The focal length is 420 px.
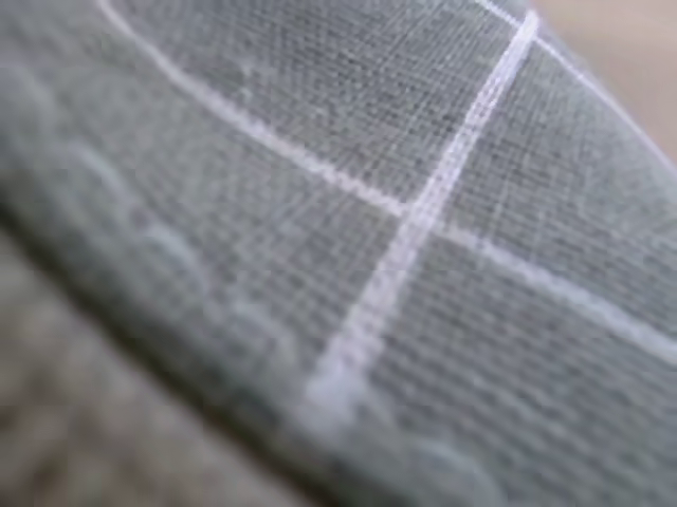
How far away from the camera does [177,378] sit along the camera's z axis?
7.7 cm

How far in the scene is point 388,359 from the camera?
105 millimetres

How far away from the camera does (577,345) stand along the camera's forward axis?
11.8 centimetres

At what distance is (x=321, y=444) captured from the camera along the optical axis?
0.111 meters

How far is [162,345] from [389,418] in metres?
0.054

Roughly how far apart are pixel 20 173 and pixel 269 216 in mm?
57

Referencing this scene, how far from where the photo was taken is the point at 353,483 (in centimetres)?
10.7

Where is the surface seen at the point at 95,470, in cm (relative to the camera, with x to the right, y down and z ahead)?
(-2.6, 2.3, 4.4)

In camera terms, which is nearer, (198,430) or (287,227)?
(198,430)

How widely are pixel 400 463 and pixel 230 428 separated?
43 millimetres

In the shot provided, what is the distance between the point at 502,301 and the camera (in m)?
0.119

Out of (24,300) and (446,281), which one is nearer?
(24,300)

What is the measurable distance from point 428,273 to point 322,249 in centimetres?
3.1

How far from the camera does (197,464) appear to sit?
6.7 cm

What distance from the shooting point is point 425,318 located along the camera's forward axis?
4.44 inches

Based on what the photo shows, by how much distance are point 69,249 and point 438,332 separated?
9.0 centimetres

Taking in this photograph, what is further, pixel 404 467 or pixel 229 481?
pixel 404 467

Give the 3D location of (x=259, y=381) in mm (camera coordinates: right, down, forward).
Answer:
(-20, 35, 114)

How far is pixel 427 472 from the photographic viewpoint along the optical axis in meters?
0.093

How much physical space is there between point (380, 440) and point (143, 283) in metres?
0.064

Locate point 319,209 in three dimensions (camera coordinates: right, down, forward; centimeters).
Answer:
(-0.4, -1.2, 11.9)
